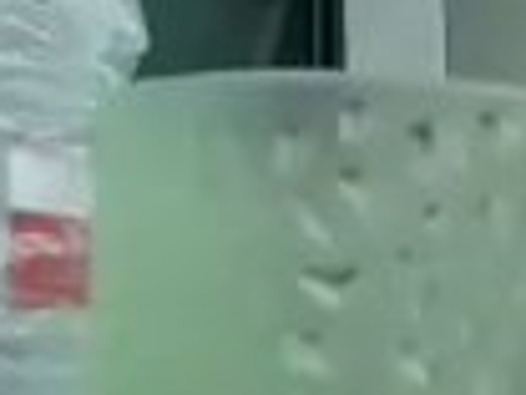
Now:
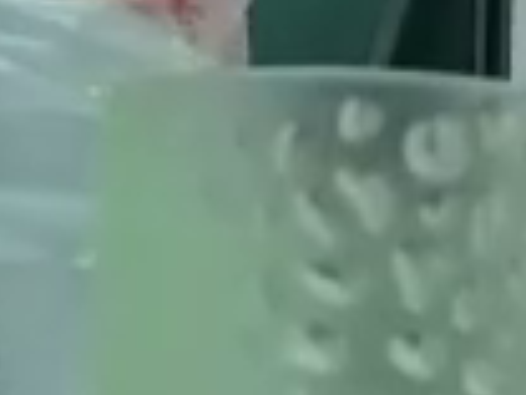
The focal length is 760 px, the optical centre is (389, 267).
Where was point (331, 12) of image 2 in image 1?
hidden
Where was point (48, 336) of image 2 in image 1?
out of view
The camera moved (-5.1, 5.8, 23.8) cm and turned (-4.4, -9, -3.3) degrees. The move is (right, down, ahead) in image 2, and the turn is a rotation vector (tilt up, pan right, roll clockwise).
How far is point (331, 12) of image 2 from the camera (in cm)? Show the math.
Match in image 1: hidden, so can't triangulate
Depth ≈ 136.4 cm
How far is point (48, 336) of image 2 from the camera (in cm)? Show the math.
Match in image 1: out of view, so can't triangulate
Depth ≈ 19.8 cm
